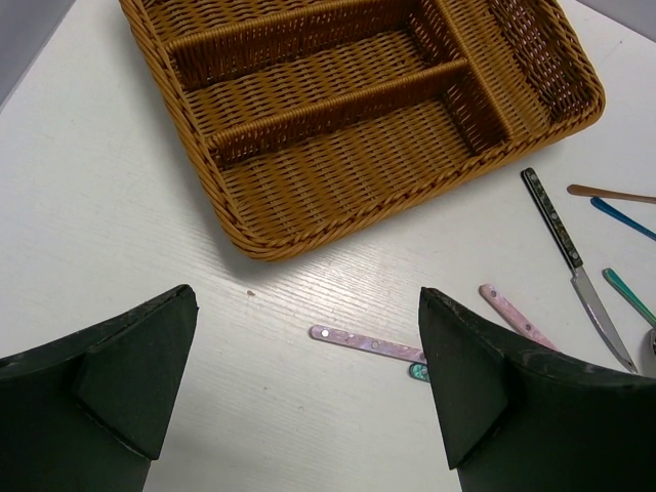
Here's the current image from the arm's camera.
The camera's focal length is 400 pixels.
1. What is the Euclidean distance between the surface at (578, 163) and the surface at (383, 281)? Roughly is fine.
The 3D distance between the surface at (578, 163) and the surface at (383, 281) comes to 28 centimetres.
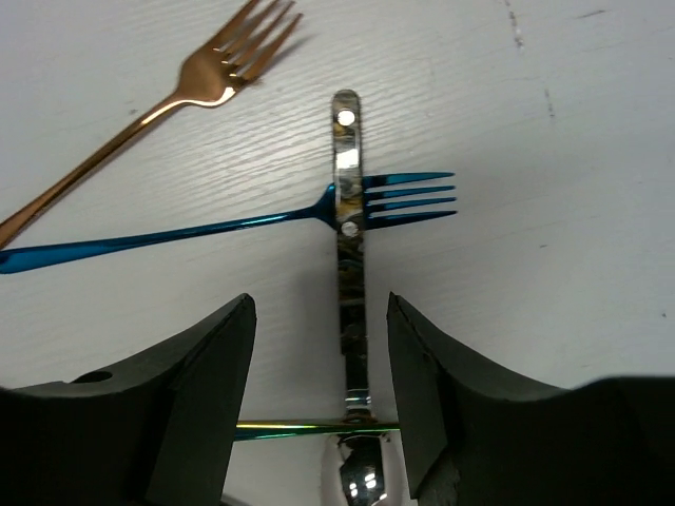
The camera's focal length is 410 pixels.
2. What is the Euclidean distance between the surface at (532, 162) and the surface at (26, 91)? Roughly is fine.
The 3D distance between the surface at (532, 162) and the surface at (26, 91) comes to 22 centimetres.
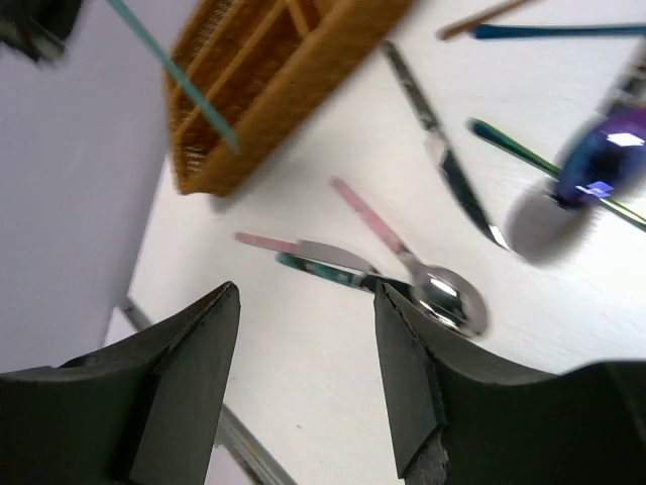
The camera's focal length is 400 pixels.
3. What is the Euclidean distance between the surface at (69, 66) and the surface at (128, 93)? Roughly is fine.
The 3D distance between the surface at (69, 66) and the surface at (128, 93) comes to 9 centimetres.
